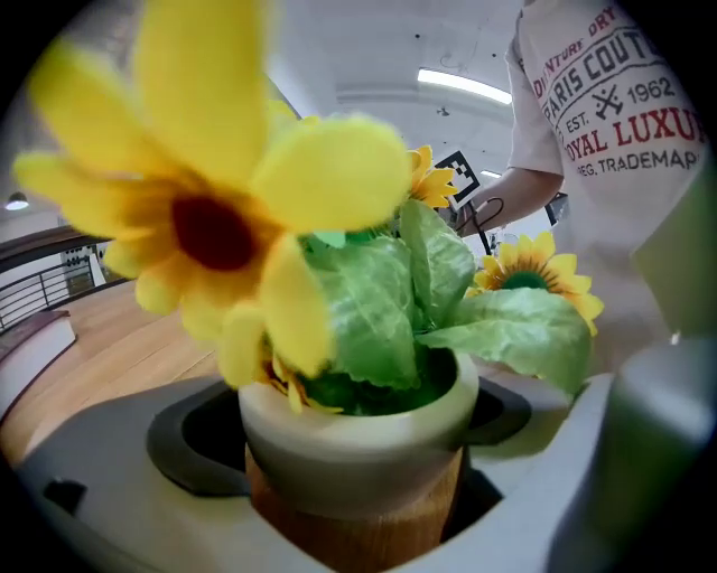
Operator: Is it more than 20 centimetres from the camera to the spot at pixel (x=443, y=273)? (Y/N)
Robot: N
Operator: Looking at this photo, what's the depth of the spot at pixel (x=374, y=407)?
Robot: The spot at pixel (x=374, y=407) sits about 8.5 centimetres away.
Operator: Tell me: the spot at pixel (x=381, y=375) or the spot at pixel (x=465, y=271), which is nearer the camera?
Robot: Going with the spot at pixel (x=381, y=375).
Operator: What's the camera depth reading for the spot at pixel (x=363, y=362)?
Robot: It's 7.9 centimetres away.
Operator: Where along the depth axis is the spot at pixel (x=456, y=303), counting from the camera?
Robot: 10.6 centimetres from the camera.
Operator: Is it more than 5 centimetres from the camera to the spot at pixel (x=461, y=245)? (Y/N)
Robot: Y
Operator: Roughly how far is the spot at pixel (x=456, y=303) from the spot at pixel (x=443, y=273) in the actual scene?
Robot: About 2.3 centimetres.
